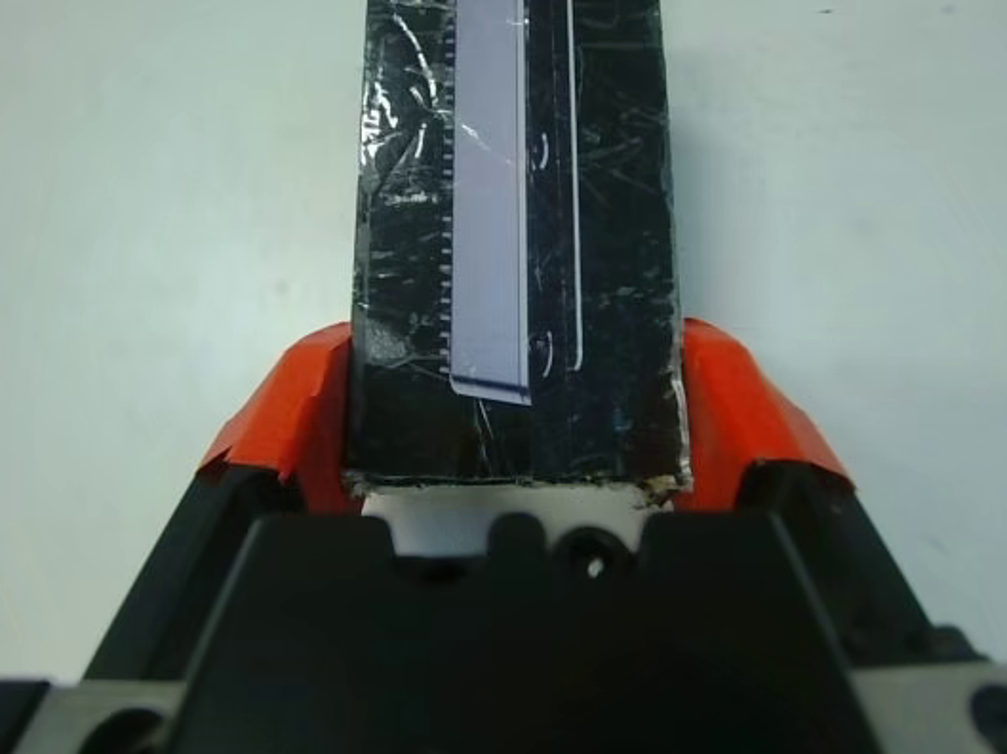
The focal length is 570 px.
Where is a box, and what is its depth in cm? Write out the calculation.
Pixel: (520, 326)
Opposite edges: (358, 199), (669, 199)
Size in the image = 669 - 358 = 311 px
Real size: about 5.9 cm
Distance = focal length * real size / size in the image = 570 * 5.9 / 311 = 10.8 cm
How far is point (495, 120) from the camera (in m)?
0.11
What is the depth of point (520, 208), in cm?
10.7
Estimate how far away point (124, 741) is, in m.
0.05
